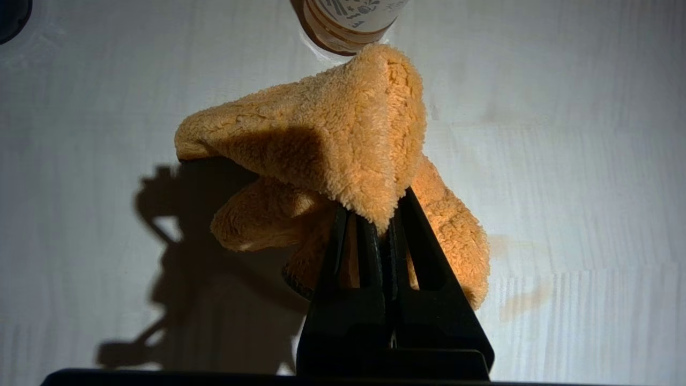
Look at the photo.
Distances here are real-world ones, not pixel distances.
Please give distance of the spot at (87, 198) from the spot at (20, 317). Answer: distance from the spot at (87, 198) to the spot at (20, 317) is roughly 79 mm
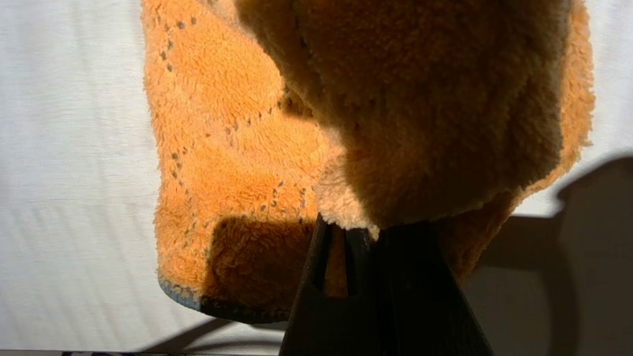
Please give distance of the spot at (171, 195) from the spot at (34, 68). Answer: distance from the spot at (171, 195) to the spot at (34, 68) is roughly 64 mm
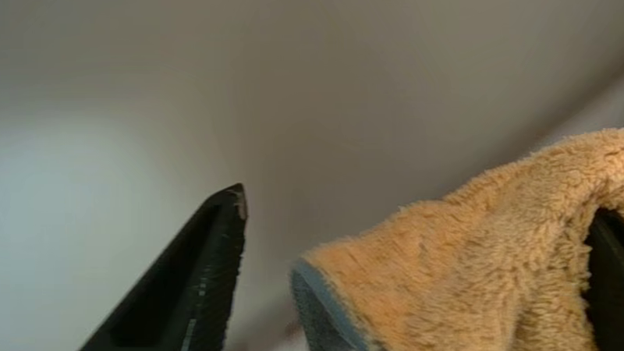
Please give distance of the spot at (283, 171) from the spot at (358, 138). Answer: distance from the spot at (283, 171) to the spot at (358, 138) is roughly 41 mm
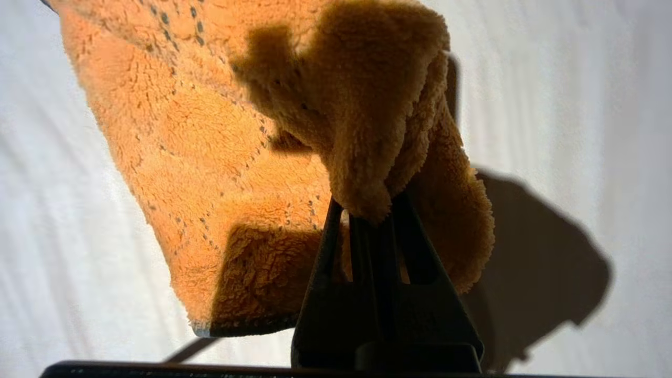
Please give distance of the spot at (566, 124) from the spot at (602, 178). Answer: distance from the spot at (566, 124) to the spot at (602, 178) is roughly 30 mm
